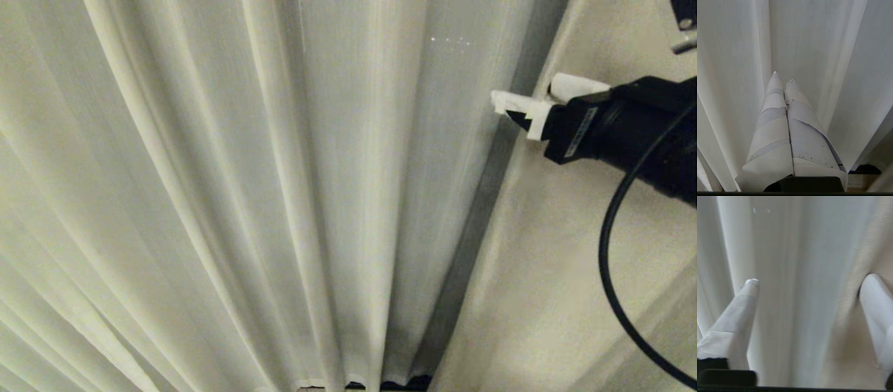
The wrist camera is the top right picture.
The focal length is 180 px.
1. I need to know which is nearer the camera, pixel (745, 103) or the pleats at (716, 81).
the pleats at (716, 81)
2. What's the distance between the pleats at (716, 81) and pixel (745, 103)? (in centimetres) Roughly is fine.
about 12 centimetres
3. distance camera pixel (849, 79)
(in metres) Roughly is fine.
about 0.52 metres
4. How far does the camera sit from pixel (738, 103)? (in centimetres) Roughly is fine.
about 53 centimetres
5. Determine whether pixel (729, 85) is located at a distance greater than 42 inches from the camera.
no
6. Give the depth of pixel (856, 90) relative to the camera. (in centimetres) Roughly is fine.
about 55 centimetres
